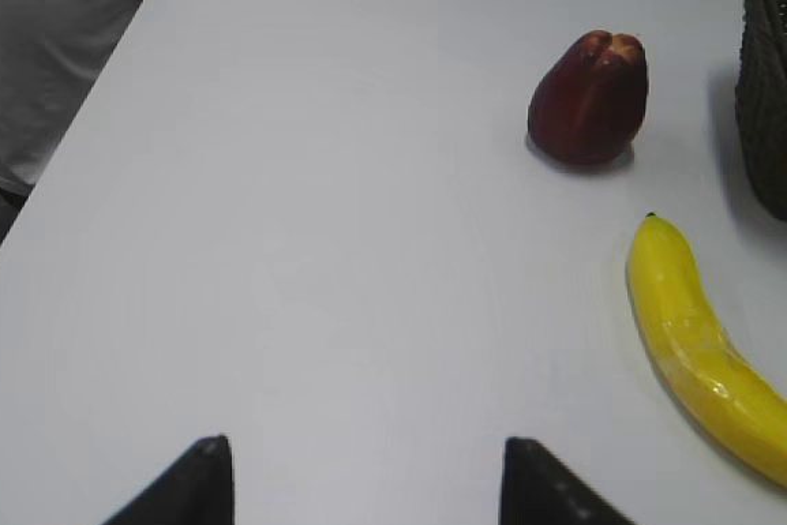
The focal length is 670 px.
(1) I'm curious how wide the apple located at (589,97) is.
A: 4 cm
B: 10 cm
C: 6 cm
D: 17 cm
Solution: C
